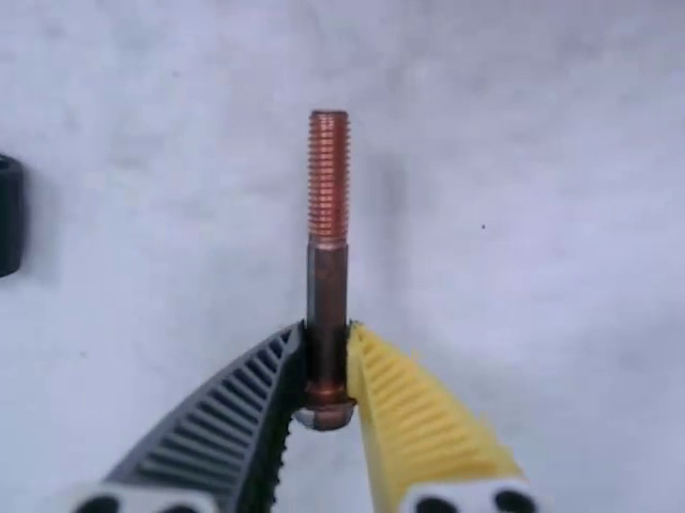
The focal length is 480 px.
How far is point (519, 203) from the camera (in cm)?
12.9
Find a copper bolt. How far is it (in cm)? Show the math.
Location: (329, 405)
Endpoints: (328, 430), (333, 111)
Apparent size = √((333 - 328)² + (430 - 111)²) = 319 px
Physical size ≈ 7.6 cm
Distance = focal length × physical size / apparent size = 480 × 7.6 / 319 = 11.4 cm
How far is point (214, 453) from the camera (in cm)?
8.4
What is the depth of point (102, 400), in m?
0.17
